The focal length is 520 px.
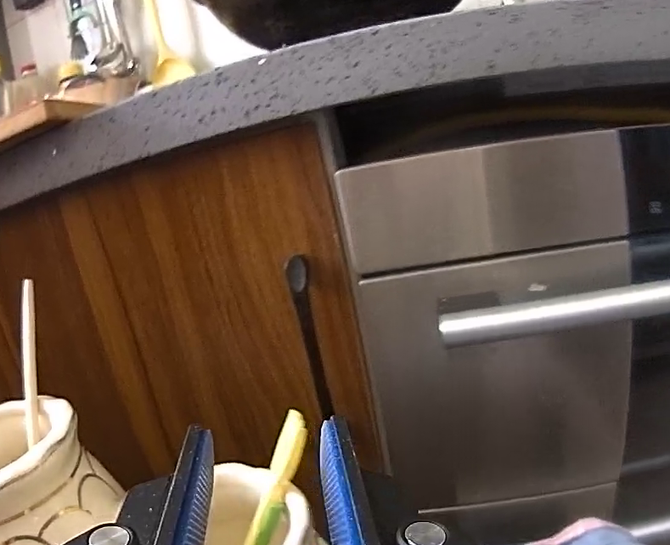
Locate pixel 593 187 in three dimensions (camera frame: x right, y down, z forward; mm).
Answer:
(177, -60, 324)

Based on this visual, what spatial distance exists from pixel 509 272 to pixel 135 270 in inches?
10.94

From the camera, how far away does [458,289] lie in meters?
0.356

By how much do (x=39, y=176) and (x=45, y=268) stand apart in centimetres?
9.1

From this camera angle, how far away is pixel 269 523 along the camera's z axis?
16.4 centimetres

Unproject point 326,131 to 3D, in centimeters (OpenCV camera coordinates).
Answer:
(-0.4, -9.5, 34.5)

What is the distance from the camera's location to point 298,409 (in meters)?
0.400

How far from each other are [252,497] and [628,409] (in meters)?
0.328

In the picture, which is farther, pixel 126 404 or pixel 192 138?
pixel 126 404

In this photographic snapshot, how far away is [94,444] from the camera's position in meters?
0.443

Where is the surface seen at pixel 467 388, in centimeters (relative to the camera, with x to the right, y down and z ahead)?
(10.0, 8.4, 37.5)

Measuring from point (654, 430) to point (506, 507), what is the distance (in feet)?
0.474

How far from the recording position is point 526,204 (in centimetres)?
33.4

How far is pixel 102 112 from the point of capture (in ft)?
1.067

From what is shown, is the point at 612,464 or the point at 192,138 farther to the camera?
the point at 612,464

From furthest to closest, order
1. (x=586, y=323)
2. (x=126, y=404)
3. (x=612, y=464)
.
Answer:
(x=126, y=404)
(x=612, y=464)
(x=586, y=323)

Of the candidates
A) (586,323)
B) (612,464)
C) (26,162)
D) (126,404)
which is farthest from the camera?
(126,404)

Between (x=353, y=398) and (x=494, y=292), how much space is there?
0.132 metres

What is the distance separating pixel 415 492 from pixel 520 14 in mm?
365

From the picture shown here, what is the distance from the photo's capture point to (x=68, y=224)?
1.254 feet

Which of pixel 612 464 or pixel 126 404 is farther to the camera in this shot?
pixel 126 404

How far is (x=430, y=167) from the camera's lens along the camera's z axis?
33.7cm

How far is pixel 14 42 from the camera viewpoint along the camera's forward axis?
0.903m
